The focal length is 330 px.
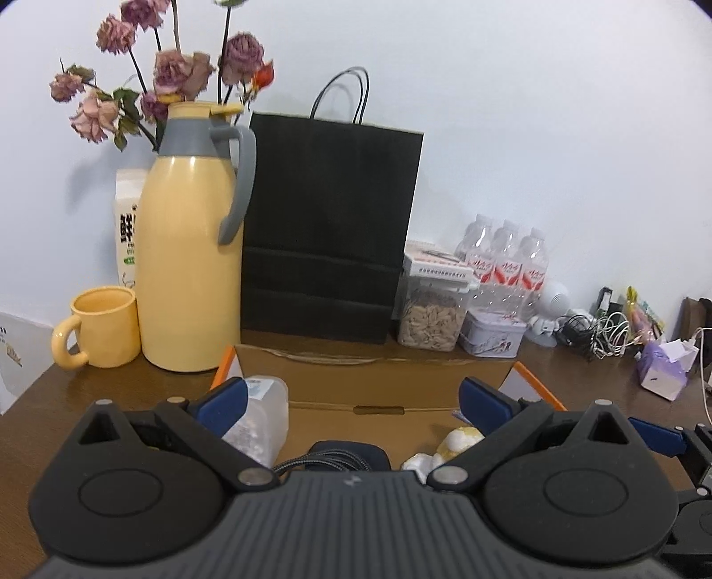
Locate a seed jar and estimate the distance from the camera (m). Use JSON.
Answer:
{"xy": [432, 316], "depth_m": 0.509}

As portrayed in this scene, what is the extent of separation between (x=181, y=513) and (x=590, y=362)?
2.440 ft

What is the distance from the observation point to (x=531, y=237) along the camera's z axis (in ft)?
1.932

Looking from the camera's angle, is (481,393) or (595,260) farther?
(595,260)

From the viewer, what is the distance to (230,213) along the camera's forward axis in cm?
31.2

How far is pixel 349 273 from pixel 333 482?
1.445ft

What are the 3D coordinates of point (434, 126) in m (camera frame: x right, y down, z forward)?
(0.143, -0.305, 0.527)

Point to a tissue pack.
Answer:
(663, 368)

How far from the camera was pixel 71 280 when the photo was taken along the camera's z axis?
1.843 ft

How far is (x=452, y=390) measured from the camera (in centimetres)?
37.1

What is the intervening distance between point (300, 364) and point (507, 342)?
37.9 cm

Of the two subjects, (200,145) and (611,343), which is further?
(611,343)

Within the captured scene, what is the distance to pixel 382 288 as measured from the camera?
501mm

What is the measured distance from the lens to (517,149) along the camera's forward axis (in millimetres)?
547

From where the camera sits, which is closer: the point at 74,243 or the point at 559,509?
the point at 559,509

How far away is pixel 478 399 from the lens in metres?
0.120

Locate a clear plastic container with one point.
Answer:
[263, 419]

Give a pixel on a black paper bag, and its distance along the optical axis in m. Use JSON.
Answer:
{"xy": [329, 232], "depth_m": 0.475}

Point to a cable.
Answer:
(338, 459)

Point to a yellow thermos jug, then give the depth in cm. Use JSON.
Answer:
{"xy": [192, 250], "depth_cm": 32.2}

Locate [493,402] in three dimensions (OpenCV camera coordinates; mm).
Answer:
(50, 38, 109)

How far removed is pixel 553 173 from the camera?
56.6cm

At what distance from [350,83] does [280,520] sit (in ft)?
1.976
